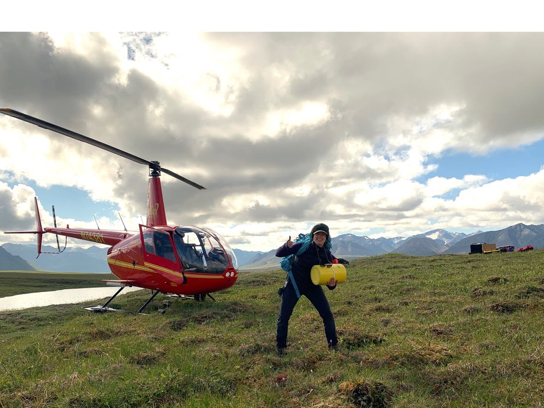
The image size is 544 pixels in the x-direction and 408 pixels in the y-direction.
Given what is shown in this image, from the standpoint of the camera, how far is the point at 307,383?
512 centimetres

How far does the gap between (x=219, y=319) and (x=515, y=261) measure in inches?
693

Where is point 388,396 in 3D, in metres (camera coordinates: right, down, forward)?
(1.60, 2.67, 4.56)

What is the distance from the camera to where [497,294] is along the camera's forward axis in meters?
10.7

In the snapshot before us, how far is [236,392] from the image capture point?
5.06 meters

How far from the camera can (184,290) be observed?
12632 mm

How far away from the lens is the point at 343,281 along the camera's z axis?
6.72m

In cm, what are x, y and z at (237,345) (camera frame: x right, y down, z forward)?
(-77, 317, 729)

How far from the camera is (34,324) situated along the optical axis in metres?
12.7

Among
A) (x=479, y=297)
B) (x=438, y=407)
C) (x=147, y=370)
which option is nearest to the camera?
(x=438, y=407)

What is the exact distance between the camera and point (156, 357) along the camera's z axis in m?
6.44

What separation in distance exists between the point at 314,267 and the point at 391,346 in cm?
209

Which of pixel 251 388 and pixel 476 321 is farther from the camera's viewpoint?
pixel 476 321

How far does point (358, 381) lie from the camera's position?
4703 mm

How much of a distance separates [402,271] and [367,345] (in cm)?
1454

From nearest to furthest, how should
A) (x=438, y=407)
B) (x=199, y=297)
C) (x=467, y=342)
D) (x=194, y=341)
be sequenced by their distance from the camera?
(x=438, y=407), (x=467, y=342), (x=194, y=341), (x=199, y=297)

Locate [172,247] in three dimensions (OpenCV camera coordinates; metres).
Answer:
(-3.96, 1.74, 12.89)

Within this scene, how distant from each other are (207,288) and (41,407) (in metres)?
8.20

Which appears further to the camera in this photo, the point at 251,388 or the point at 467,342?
the point at 467,342

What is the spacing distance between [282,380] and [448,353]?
9.93 ft

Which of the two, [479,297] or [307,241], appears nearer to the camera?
[307,241]

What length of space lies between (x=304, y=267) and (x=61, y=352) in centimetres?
583

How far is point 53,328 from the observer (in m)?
11.4
